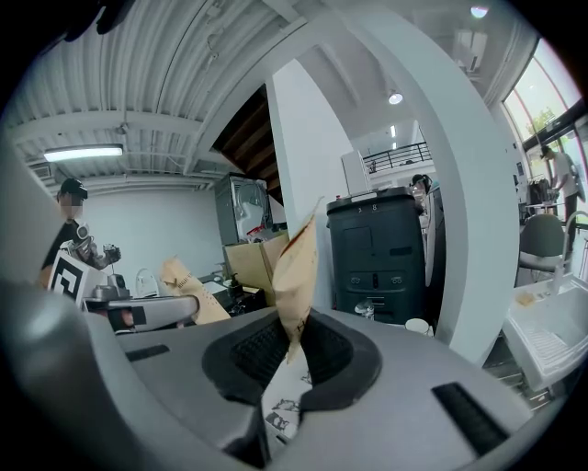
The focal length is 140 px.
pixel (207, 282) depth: 116 centimeters.
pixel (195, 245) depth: 270 centimeters.
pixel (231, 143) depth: 176 centimeters.
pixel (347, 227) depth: 76 centimeters.
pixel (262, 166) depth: 214 centimeters.
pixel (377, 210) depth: 66 centimeters.
